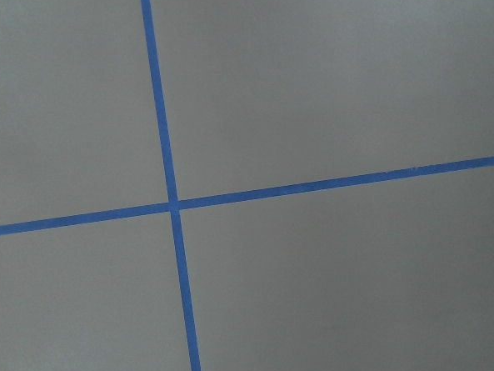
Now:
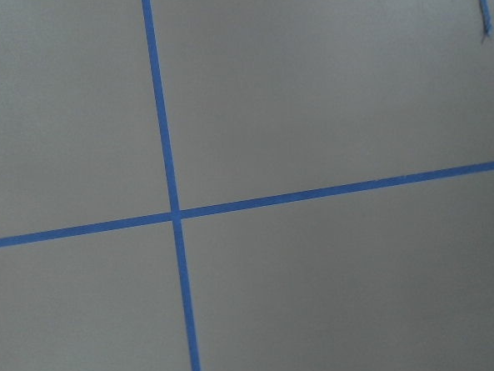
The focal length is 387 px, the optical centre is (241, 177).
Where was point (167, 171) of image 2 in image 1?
[164, 159]
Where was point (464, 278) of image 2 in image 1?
[473, 274]
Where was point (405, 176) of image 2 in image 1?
[415, 168]
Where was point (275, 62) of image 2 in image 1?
[282, 43]
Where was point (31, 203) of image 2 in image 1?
[18, 191]
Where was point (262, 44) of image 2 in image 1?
[269, 24]
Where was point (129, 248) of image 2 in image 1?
[124, 240]
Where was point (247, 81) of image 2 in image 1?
[252, 63]
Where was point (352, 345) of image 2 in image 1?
[357, 343]
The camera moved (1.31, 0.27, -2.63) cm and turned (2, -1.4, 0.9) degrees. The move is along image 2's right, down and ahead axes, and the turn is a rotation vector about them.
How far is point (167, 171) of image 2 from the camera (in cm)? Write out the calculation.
In image 1: (164, 159)
Lens distortion: small
Corrected for the turn = (164, 159) rotated by (-2, 1.4, -0.9) degrees = (174, 174)
Shift in x = 174 - 167 = 7 px, too small to triangulate
Estimated depth ≈ 45.0 cm
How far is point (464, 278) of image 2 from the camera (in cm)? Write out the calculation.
In image 1: (473, 274)
Lens distortion: small
Corrected for the turn = (473, 274) rotated by (-2, 1.4, -0.9) degrees = (490, 286)
Shift in x = 490 - 464 = 26 px
Pixels from centre = 490 - 241 = 249 px
Depth = (focal length · move right - pixels from centre · move ahead) / shift = (387 · 1.31 - 249 · (-2.63)) / 26 = (506.97 - (-654.87)) / 26 = 1161.84 / 26 = 44.7 cm
